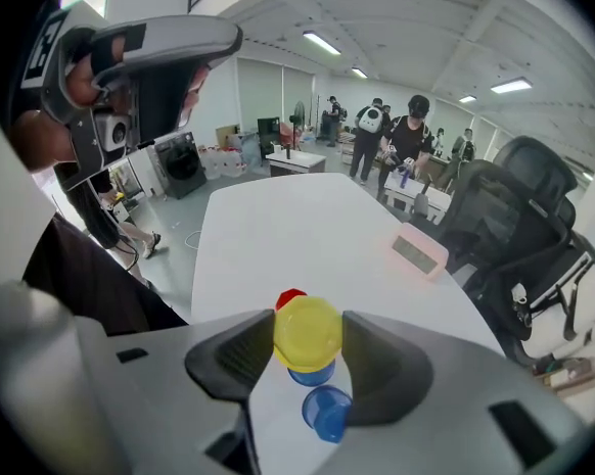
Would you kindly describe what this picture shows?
A gripper's two dark jaws are around a yellow object above a table with red and blue objects, while several people stand in a bright room behind.
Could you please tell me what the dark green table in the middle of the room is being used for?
The table is white, not green.
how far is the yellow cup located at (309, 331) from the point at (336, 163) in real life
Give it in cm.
about 379.6 cm
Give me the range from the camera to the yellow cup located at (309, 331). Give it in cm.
about 9.8 cm
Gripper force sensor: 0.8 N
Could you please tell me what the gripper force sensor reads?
0.8 N
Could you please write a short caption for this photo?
A gripper at work over a tabletop in a busy indoor workspace.
